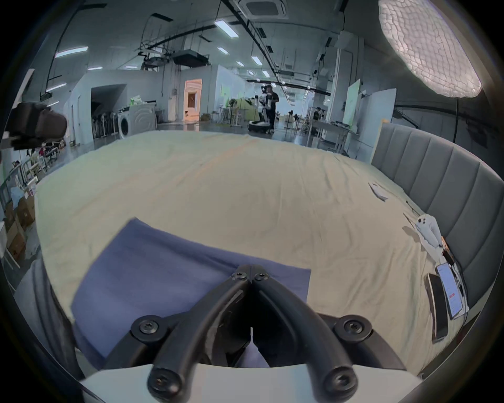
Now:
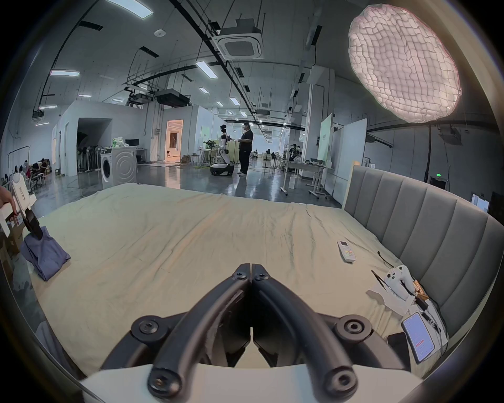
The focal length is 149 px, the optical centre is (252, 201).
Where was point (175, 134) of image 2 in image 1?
[193, 94]
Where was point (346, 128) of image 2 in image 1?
[374, 96]
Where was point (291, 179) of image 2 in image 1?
[314, 140]
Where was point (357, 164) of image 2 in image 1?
[386, 122]
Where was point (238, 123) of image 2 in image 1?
[260, 83]
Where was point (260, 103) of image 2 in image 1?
[284, 64]
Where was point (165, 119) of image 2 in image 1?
[182, 80]
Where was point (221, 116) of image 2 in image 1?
[242, 76]
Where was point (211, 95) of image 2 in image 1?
[231, 55]
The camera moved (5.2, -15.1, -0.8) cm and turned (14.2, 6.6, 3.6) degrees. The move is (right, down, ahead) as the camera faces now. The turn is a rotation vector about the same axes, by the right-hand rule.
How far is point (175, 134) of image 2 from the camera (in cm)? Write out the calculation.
In image 1: (193, 94)
Lens distortion: too large to triangulate
Estimated depth ≈ 650.7 cm
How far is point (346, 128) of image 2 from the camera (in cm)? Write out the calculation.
In image 1: (374, 96)
Lens distortion: too large to triangulate
Estimated depth ≈ 268.1 cm
